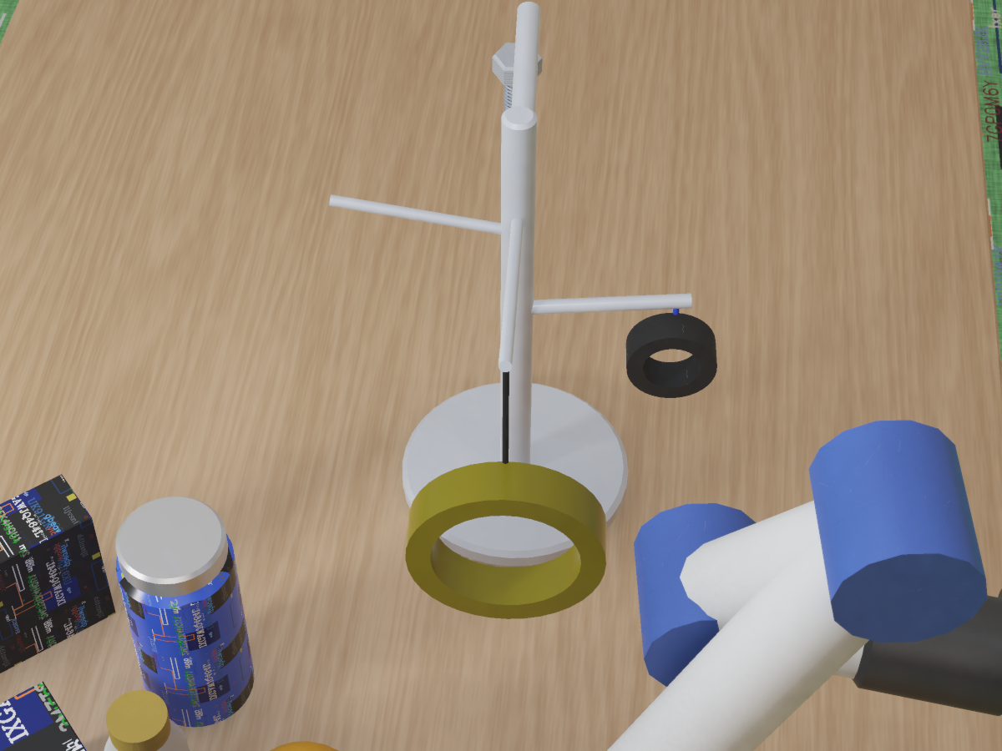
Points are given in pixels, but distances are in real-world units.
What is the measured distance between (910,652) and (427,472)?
417mm

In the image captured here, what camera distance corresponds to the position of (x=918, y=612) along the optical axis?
728 mm

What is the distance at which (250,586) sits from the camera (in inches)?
45.34

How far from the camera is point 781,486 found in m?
1.201

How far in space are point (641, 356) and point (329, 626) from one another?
0.238 metres

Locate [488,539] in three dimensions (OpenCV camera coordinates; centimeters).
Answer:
(-0.8, 9.6, 115.7)

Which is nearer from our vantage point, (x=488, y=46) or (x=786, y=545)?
(x=786, y=545)

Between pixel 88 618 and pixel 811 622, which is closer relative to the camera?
pixel 811 622

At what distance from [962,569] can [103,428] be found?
66.7 cm

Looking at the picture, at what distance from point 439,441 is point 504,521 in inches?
2.89

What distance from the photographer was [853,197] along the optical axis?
4.495 feet

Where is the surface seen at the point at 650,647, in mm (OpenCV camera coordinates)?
(64, 117, 845)

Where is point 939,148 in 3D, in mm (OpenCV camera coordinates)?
(311, -161, 1403)

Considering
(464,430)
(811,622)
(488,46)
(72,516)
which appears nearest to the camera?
(811,622)

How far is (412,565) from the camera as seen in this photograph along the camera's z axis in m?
1.001

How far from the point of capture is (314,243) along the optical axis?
1.339 metres

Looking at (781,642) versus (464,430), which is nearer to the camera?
(781,642)

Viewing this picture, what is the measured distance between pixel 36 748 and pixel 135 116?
0.568 metres

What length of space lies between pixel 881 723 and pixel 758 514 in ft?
0.510

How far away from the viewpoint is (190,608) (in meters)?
1.000

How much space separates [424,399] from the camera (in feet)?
4.091

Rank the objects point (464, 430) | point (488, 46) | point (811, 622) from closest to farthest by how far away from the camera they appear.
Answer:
point (811, 622), point (464, 430), point (488, 46)

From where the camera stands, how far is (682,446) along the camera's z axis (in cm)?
122.2
